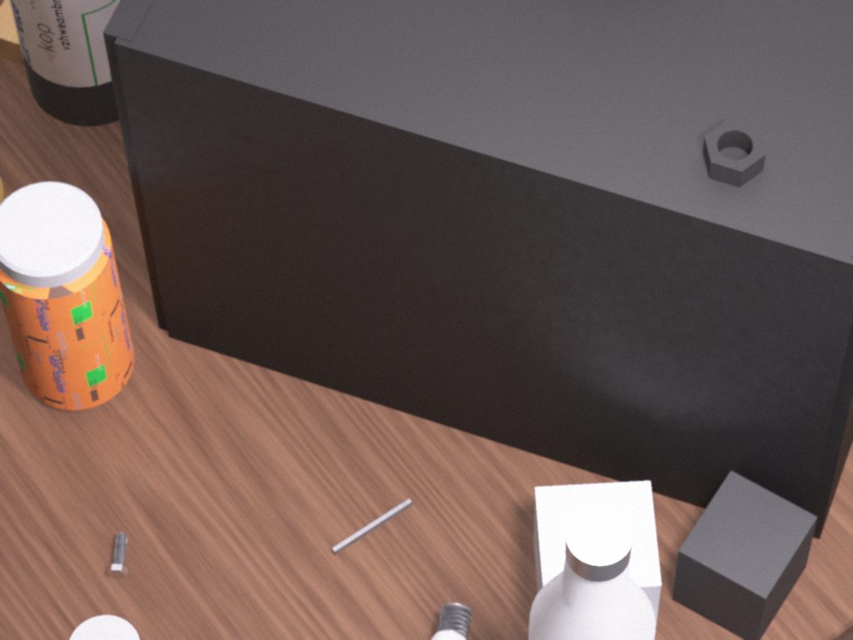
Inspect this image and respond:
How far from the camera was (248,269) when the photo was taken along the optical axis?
1.50m

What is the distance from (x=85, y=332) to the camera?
1504 millimetres

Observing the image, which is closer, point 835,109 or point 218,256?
point 835,109

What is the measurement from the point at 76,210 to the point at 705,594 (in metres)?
0.38

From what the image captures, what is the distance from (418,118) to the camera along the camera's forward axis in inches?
52.56

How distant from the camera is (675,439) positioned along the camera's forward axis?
1485 millimetres

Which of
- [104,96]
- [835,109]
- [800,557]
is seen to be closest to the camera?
[835,109]

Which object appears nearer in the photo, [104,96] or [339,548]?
[339,548]

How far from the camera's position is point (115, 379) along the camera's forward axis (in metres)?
1.56

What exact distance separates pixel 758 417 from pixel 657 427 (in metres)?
0.07

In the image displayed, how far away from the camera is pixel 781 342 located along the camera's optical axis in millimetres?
1367

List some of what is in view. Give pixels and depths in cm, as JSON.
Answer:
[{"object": "nut", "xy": [738, 139], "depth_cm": 131.8}, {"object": "jar", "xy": [63, 297], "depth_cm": 146.8}]

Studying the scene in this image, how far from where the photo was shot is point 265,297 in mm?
1518

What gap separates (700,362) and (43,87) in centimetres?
46.0

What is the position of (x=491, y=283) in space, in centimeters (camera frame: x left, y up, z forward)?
(-3.2, 1.8, 142.1)

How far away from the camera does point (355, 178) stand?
1384mm

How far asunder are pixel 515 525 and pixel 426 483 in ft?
0.18

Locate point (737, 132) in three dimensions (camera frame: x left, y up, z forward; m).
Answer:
(-0.144, 0.087, 1.313)
